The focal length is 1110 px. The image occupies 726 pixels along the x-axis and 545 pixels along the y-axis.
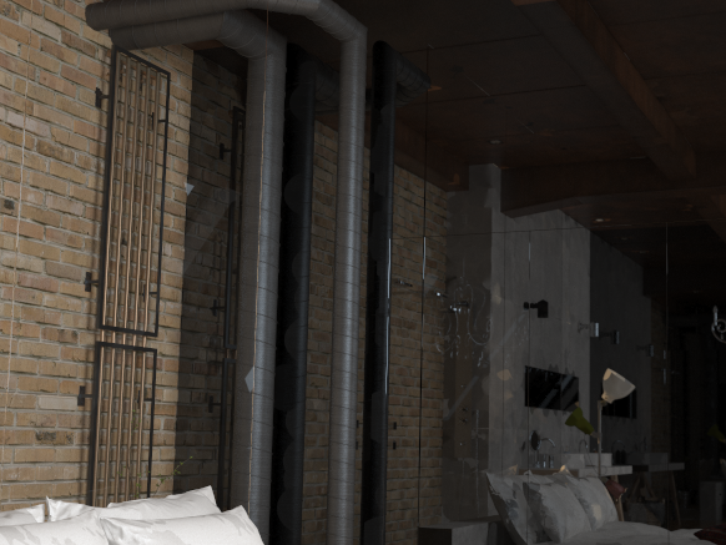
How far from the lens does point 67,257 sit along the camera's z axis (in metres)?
3.84

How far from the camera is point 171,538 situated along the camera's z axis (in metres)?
3.39

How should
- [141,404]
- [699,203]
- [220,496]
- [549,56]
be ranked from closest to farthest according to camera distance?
[141,404]
[220,496]
[699,203]
[549,56]

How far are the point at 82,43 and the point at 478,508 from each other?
2.74 meters

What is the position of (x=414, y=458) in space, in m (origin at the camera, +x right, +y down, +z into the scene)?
(0.25, 0.91, 5.39)

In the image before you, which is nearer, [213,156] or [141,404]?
[141,404]

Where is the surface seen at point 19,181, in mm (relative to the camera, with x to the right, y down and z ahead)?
(-1092, -289, 3657)

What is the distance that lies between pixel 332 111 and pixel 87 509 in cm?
297

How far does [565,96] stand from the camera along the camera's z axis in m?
5.31

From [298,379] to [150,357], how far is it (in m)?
1.63

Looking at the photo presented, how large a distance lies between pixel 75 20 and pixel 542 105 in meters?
2.34

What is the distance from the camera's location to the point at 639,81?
516cm

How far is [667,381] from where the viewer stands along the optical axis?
4.89 metres

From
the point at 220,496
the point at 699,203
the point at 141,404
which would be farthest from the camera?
the point at 699,203

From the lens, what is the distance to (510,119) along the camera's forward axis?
5427 millimetres

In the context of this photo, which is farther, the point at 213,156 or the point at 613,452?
the point at 613,452

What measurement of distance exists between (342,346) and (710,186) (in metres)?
1.89

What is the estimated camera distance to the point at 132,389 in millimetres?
4101

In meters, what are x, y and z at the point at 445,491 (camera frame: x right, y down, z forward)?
(0.40, 1.06, 5.29)

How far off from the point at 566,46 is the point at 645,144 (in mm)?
643

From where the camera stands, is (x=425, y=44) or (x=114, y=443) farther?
(x=425, y=44)

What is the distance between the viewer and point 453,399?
17.5ft

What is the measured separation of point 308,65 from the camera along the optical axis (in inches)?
236
